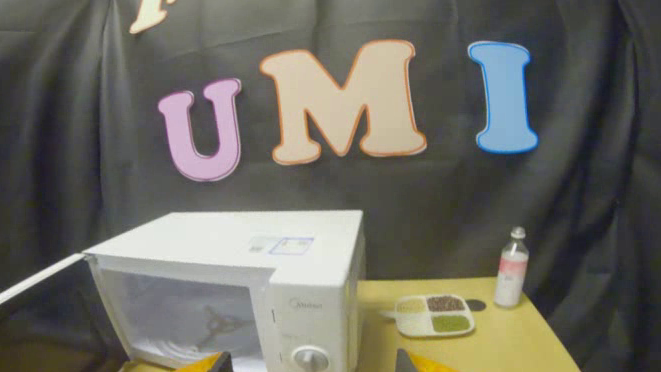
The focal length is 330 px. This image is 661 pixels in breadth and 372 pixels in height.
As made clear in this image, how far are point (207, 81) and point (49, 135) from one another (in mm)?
574

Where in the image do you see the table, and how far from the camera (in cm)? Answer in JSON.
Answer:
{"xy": [534, 357], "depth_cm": 40.5}

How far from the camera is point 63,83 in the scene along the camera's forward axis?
0.72 metres

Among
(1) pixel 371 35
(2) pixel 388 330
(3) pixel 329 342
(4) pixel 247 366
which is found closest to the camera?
(3) pixel 329 342

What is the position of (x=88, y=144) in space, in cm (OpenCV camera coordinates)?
(-74.9, -17.5, 79.7)

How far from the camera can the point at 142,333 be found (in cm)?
43.1

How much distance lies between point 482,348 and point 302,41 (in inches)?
33.03

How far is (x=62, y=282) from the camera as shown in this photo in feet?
1.04

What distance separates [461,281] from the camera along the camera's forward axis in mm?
738

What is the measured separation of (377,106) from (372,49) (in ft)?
0.52

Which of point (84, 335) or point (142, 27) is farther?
point (142, 27)

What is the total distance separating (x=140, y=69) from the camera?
801 millimetres

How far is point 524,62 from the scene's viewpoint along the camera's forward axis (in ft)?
2.01

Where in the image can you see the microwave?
(244,296)

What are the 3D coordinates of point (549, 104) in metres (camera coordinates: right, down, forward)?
(0.523, -0.239, 0.625)

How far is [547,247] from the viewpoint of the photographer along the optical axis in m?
0.69

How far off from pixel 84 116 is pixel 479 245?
47.94 inches

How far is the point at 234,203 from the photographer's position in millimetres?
816

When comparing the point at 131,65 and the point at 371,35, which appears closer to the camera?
the point at 371,35
